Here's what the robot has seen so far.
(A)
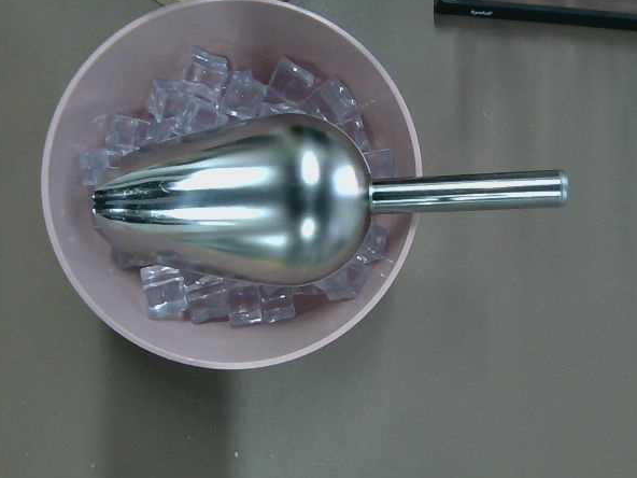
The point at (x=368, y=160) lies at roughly 293 mm from the camera.
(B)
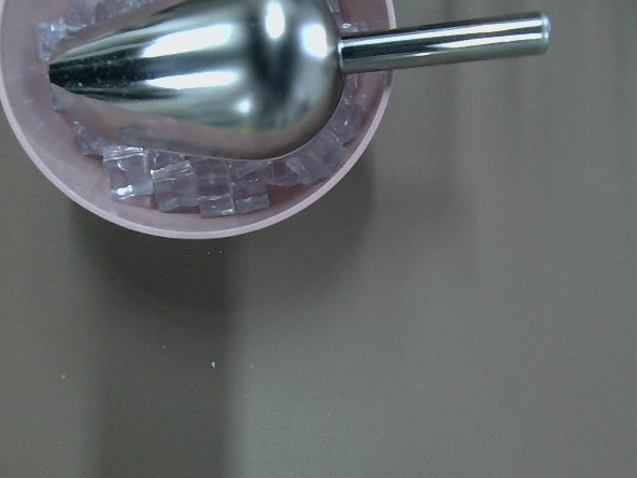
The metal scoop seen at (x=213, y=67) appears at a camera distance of 237 mm.
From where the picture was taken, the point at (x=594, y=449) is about 343 mm away.
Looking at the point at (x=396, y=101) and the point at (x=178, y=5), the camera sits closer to the point at (x=178, y=5).
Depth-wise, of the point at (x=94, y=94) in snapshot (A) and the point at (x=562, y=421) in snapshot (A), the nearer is the point at (x=94, y=94) in snapshot (A).
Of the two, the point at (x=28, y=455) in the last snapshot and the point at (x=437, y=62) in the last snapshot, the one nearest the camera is the point at (x=437, y=62) in the last snapshot.
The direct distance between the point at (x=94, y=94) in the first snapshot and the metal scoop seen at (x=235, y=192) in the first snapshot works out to 101 mm.
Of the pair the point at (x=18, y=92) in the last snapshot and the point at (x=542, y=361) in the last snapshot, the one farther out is the point at (x=542, y=361) in the last snapshot.
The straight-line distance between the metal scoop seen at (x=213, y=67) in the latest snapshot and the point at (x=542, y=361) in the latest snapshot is 286 mm.
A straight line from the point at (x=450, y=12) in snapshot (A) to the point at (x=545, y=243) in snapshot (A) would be 188 mm long.
